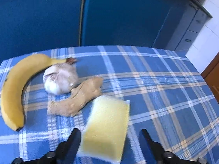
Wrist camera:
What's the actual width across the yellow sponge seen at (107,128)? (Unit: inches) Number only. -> 1.9
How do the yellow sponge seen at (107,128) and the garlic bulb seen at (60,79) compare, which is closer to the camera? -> yellow sponge
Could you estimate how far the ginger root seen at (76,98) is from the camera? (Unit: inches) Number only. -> 6.1
